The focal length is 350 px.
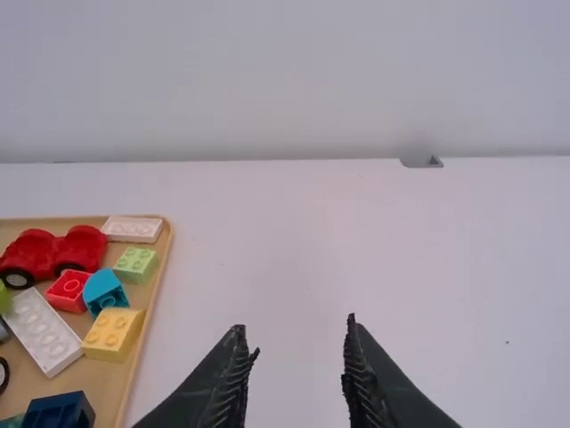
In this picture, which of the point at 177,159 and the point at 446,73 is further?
the point at 177,159

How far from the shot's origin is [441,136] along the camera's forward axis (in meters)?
0.580

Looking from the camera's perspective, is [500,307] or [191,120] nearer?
[500,307]

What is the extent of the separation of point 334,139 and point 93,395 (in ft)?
1.512

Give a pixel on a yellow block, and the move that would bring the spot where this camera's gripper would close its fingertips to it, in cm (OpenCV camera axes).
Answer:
(112, 333), offset (-14.9, 6.1, 19.0)

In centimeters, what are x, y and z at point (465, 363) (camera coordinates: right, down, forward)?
(14.7, 12.4, 29.3)

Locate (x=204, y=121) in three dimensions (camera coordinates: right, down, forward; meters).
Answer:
(-0.137, -0.148, 0.538)

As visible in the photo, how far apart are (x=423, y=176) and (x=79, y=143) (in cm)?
53.7

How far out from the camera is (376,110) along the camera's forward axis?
54.4cm

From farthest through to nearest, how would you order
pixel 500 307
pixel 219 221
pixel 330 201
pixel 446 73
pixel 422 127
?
pixel 422 127 → pixel 446 73 → pixel 330 201 → pixel 219 221 → pixel 500 307

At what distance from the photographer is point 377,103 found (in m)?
0.538

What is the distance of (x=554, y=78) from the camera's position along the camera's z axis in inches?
20.89

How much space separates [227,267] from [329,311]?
0.391ft

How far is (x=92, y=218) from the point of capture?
422 millimetres

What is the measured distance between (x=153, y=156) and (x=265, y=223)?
0.258 m

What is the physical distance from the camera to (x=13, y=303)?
1.019 ft

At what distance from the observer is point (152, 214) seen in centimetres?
42.4

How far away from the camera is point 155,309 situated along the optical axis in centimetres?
33.1
